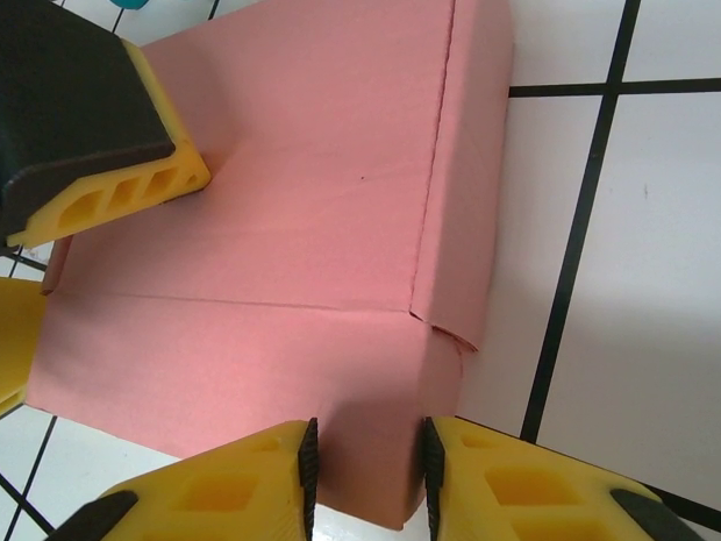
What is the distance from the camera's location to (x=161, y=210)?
148 millimetres

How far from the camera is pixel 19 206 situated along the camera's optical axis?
3.28 inches

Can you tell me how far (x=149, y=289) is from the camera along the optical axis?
5.58 inches

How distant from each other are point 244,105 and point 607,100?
0.343 ft

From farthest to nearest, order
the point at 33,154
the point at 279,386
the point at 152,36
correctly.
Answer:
the point at 152,36 > the point at 279,386 > the point at 33,154

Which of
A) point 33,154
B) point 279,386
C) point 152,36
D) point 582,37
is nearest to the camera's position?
point 33,154

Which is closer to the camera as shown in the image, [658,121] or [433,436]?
[433,436]

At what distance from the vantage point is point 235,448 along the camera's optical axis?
76mm

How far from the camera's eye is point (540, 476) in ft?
0.227

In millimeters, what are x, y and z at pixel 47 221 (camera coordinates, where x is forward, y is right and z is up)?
(93, -64, 10)

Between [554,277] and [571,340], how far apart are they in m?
0.017

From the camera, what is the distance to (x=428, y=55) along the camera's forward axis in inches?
4.31

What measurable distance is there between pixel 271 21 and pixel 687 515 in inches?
6.60

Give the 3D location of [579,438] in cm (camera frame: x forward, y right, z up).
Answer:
(10.7, 5.2, -4.0)

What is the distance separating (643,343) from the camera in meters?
0.106

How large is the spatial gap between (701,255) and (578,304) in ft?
0.094

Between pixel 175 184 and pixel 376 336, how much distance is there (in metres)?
0.070

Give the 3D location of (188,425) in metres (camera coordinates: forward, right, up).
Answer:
(0.121, -0.045, -0.041)

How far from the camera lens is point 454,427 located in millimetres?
83

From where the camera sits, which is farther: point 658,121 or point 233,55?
point 233,55

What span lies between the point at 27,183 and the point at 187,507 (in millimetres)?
62

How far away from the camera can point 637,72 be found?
0.409 ft

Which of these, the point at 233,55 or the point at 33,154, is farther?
the point at 233,55
